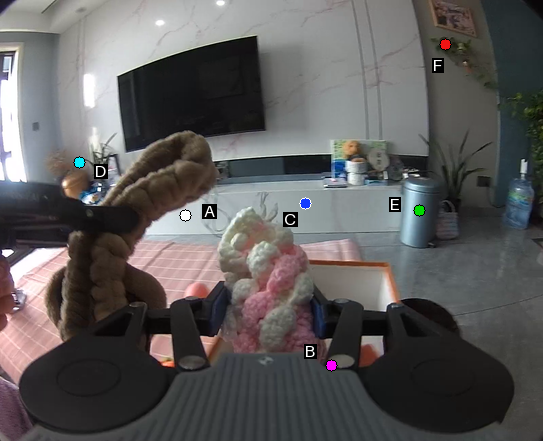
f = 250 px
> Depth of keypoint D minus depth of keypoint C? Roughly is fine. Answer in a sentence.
Depth difference is 50cm.
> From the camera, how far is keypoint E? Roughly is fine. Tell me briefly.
Roughly 125cm.
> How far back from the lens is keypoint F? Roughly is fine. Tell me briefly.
113cm, roughly.
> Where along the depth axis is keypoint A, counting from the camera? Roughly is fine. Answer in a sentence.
It's about 175cm away.
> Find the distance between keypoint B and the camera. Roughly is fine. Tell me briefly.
6cm.
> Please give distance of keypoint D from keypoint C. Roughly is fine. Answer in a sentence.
The distance is about 235cm.
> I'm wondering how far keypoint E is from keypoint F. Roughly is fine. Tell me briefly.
Straight line: 132cm.
